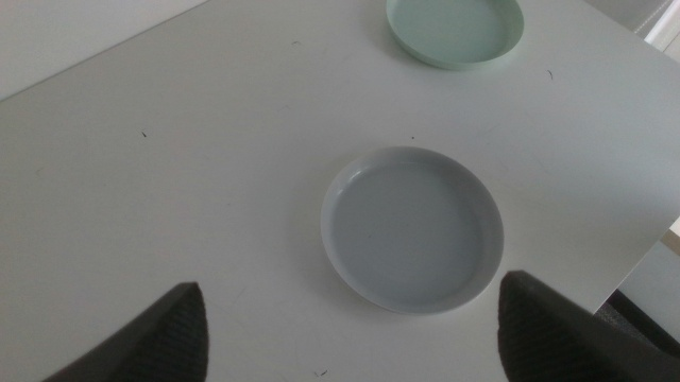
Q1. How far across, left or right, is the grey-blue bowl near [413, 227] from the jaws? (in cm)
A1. Approximately 7.4 centimeters right.

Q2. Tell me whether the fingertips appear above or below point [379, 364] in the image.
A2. In the image, the fingertips are above point [379, 364].

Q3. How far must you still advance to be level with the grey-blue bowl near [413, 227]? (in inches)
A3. Estimated 14.0 inches.

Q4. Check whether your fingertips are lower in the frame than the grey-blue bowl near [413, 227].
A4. Yes.

